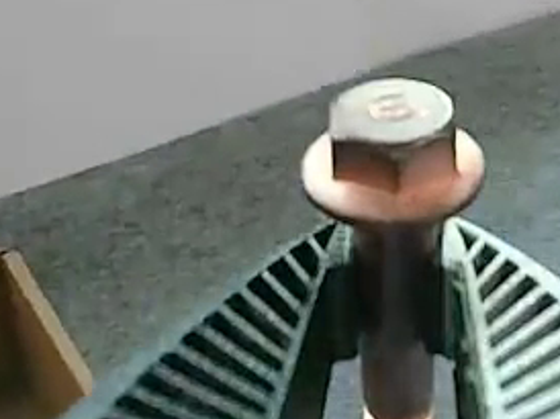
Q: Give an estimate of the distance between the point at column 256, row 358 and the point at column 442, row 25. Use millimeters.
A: My estimate is 521 millimeters.
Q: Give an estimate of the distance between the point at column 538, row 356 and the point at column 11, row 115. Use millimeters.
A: My estimate is 418 millimeters.
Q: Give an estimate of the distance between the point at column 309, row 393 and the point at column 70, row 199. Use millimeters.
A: My estimate is 357 millimeters.
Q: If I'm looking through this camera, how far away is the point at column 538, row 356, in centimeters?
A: 9.3 centimeters, roughly.
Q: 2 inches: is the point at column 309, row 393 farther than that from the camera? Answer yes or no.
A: yes
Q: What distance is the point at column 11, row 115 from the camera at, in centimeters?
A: Close to 47.5 centimeters.
